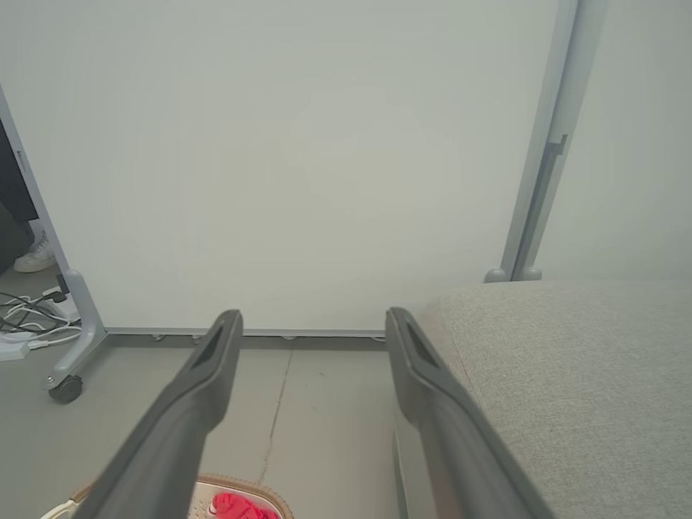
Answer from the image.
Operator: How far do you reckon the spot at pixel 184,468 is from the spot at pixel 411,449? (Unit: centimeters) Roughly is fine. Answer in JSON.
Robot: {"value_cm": 42}
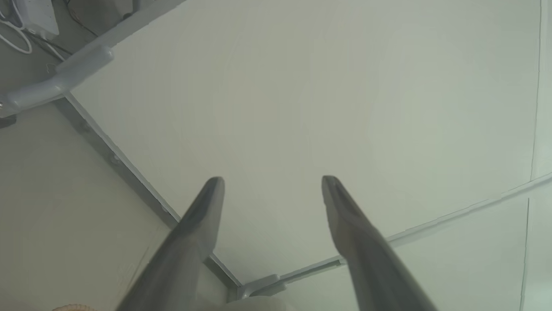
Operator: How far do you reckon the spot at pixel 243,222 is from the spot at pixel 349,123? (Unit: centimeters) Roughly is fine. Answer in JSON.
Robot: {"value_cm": 49}
